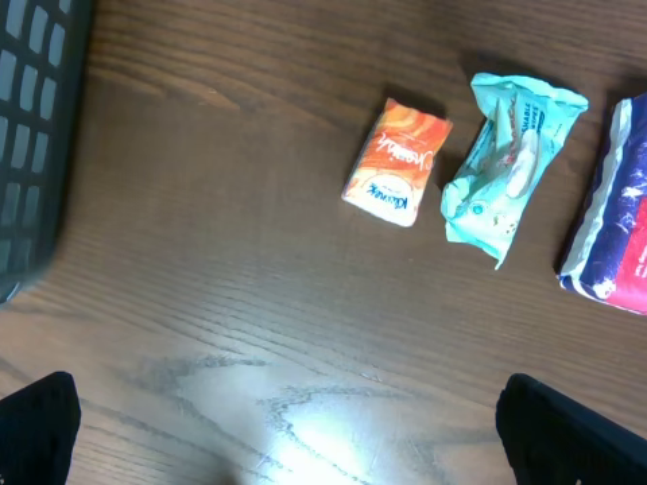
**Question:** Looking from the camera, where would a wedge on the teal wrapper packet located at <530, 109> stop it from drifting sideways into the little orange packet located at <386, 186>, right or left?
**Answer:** Left

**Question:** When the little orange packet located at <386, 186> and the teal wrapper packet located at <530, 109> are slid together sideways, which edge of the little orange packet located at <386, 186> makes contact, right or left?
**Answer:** Right

